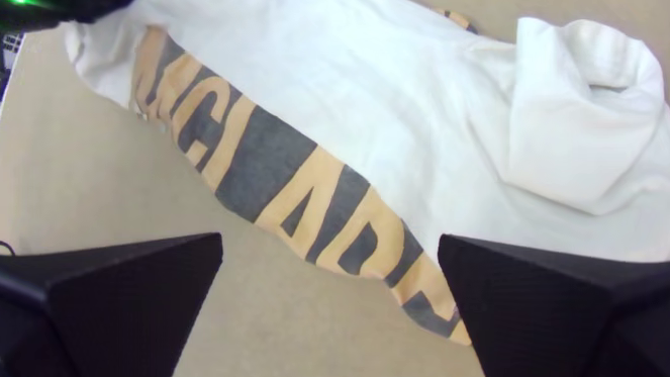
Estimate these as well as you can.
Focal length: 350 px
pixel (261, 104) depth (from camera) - 233 mm
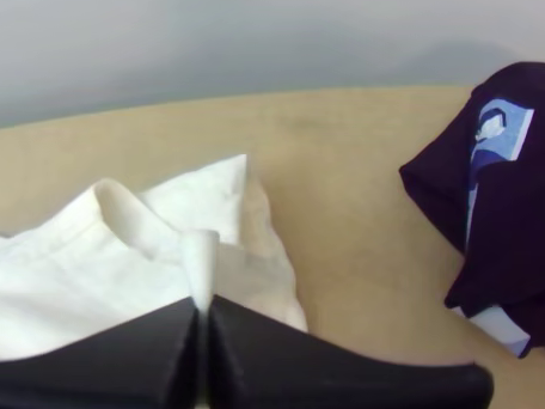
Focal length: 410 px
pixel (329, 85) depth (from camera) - 397 mm
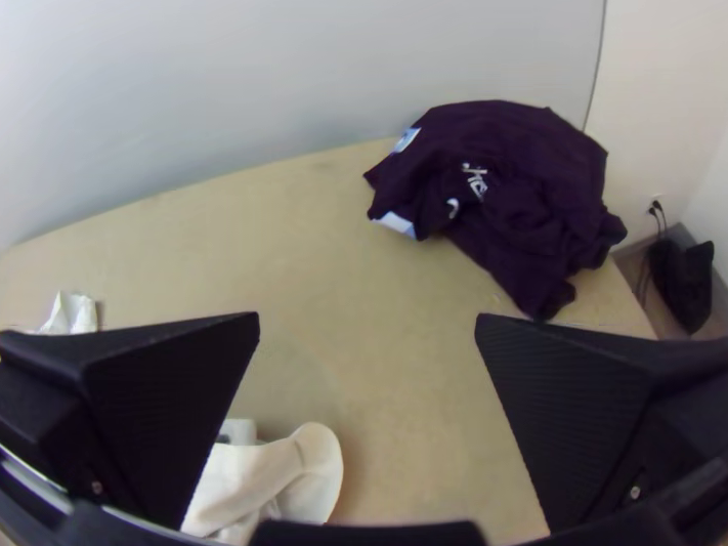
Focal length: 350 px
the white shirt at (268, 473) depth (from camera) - 243 mm
